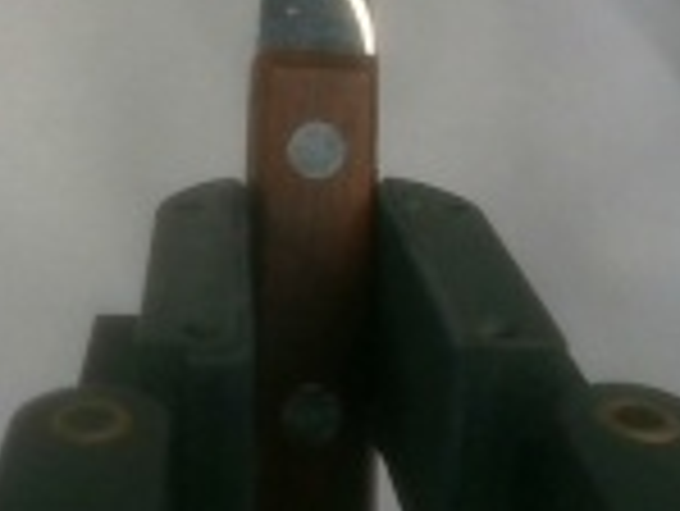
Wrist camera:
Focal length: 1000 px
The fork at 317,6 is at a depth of 8.8 cm.
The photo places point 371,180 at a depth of 8.8 cm.
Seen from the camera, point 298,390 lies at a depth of 8.7 cm.
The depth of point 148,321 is 7.4 cm.
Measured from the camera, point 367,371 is 8.9 cm away.
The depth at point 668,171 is 17.0 cm.
